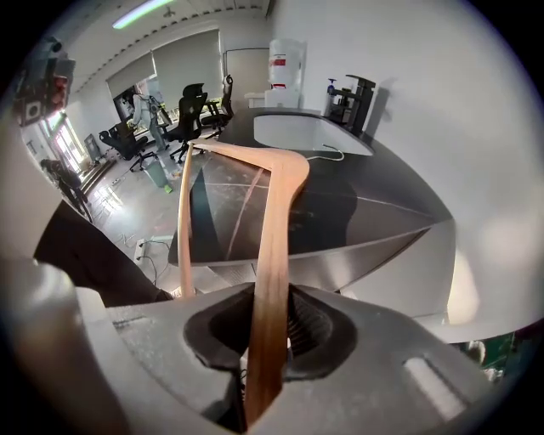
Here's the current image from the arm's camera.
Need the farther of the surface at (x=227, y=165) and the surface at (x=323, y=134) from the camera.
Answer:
the surface at (x=323, y=134)
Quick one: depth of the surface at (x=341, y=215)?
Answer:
~121 mm
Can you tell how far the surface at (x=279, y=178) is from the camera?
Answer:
~136 mm
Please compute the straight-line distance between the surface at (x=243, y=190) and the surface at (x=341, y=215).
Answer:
~109 mm
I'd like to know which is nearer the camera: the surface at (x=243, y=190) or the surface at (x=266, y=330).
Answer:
the surface at (x=266, y=330)
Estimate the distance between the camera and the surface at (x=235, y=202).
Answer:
~132 mm
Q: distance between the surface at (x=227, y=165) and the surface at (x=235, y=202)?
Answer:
~75 mm
